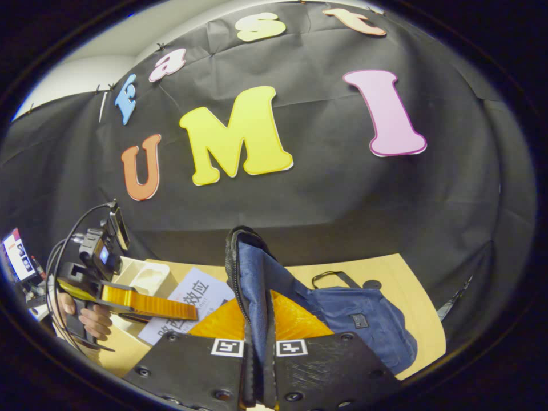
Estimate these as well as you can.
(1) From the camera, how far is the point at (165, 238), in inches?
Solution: ~27.9 in
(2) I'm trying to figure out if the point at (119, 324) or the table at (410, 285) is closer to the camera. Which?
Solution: The point at (119, 324)
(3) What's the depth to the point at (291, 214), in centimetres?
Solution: ~54.6 cm
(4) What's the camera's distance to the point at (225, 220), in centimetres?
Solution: ~60.7 cm
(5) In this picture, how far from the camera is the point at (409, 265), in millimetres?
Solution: ~515 mm
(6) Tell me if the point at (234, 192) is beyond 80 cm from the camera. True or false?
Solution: False
